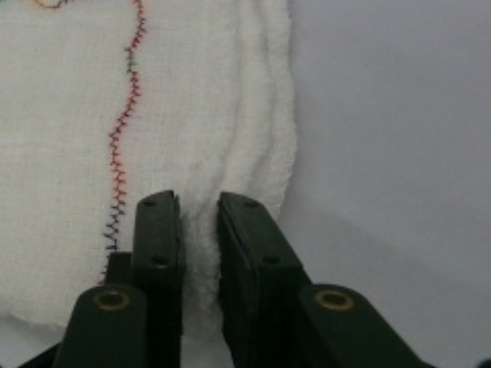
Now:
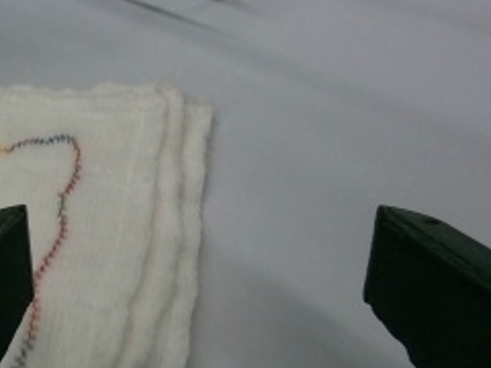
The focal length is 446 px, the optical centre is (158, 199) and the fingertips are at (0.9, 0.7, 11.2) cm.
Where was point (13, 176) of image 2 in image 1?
[67, 32]
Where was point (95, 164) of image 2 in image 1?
[161, 16]
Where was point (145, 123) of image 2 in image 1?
out of view
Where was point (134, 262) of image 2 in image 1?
[223, 115]
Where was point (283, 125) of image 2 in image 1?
out of view
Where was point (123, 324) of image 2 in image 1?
[218, 175]
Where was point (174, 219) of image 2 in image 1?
[263, 69]
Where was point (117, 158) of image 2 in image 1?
[187, 8]
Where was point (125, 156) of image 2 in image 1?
[197, 5]
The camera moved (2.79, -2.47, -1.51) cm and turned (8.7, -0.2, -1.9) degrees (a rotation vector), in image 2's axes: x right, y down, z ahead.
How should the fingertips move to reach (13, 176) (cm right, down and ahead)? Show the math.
Same point in image 1: (67, 32)
Lens distortion: small
Without the rotation = (67, 32) rotated by (-8.7, 0.2, 1.9) degrees = (77, 103)
Disparity in y = 103 - 176 = -73 px
Pixels from centre = 103 - 199 = -96 px
Depth = (focal length × move down - pixels from centre × move ahead) / disparity = (446 × (-2.47) - (-96) × (-1.51)) / (-73) = (-1101.62 - 144.96) / (-73) = -1246.58 / (-73) = 17.1 cm
Right of the camera = (x - centre x) × depth / focal length = (13 - 158) × 17.1 / 446 = -5.6 cm
Down from the camera = (y - centre y) × depth / focal length = (176 - 199) × 17.1 / 446 = -0.9 cm
From the fingertips = (right, down, depth) - fingertips = (-5.6, -0.9, 17.1) - (0.9, 0.7, 11.2) = (-6.5, -1.6, 5.9) cm
Between the fingers? no
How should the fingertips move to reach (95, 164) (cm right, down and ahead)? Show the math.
Same point in image 1: (161, 16)
Lens distortion: small
Without the rotation = (161, 16) rotated by (-8.7, 0.2, 1.9) degrees = (167, 91)
Disparity in y = 91 - 164 = -73 px
Pixels from centre = 91 - 199 = -108 px
Depth = (focal length × move down - pixels from centre × move ahead) / disparity = (446 × (-2.47) - (-108) × (-1.51)) / (-73) = (-1101.62 - 163.08) / (-73) = -1264.7 / (-73) = 17.3 cm
Right of the camera = (x - centre x) × depth / focal length = (95 - 158) × 17.3 / 446 = -2.4 cm
Down from the camera = (y - centre y) × depth / focal length = (164 - 199) × 17.3 / 446 = -1.4 cm
From the fingertips = (right, down, depth) - fingertips = (-2.4, -1.4, 17.3) - (0.9, 0.7, 11.2) = (-3.3, -2.1, 6.1) cm
Between the fingers? no
